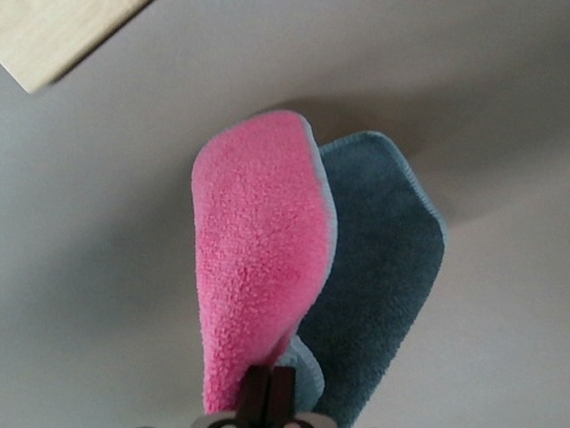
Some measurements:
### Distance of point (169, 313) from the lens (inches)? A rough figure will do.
17 in.

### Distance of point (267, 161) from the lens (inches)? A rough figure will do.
8 in.

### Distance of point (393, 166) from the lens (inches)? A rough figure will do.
12 in.

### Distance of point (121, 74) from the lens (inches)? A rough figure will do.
13 in.

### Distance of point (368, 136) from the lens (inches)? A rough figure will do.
12 in.

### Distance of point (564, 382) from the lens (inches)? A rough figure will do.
16 in.

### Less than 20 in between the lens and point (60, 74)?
Yep.

